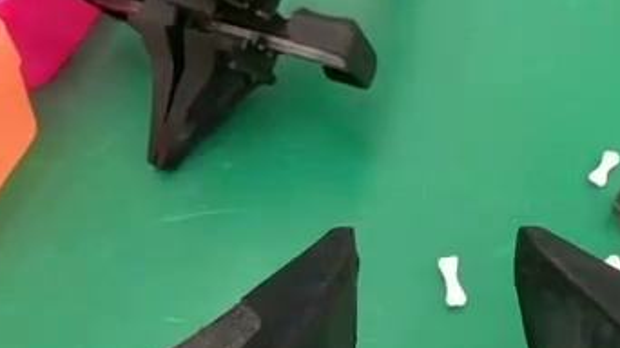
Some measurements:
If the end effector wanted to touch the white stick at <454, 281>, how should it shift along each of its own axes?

2.2 centimeters right / 9.4 centimeters down / 13.9 centimeters forward.

